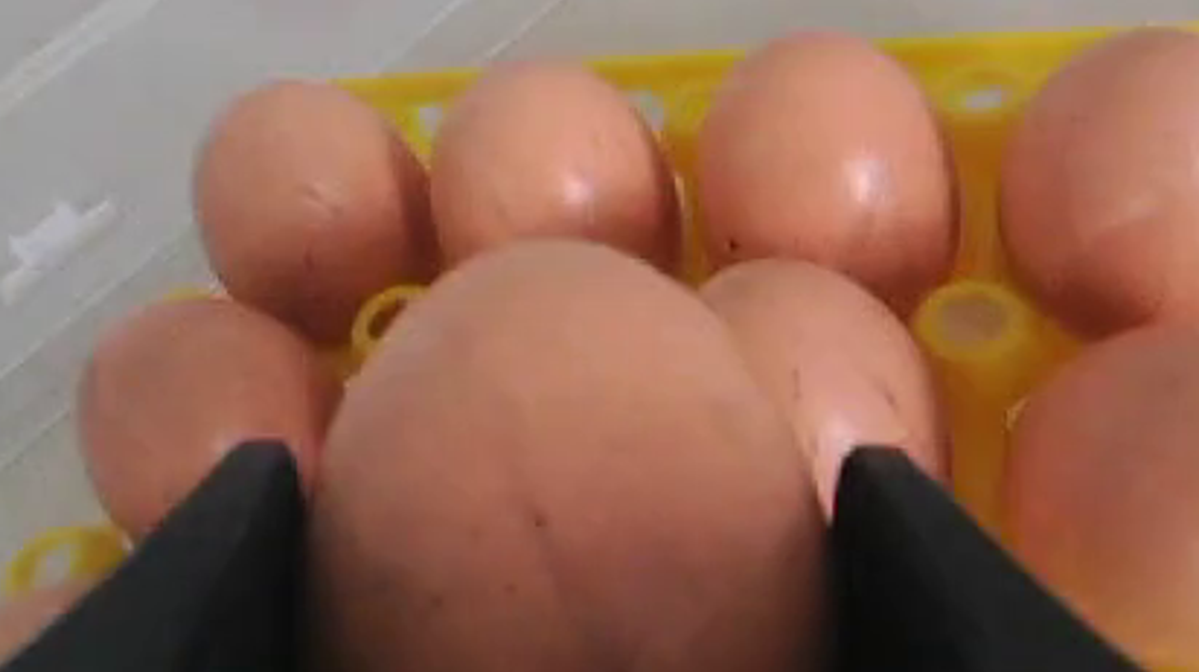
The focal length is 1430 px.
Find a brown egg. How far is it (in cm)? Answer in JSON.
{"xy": [568, 589], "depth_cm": 9.2}
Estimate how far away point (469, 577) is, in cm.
9.3
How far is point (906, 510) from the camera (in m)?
0.10
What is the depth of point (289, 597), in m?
0.11
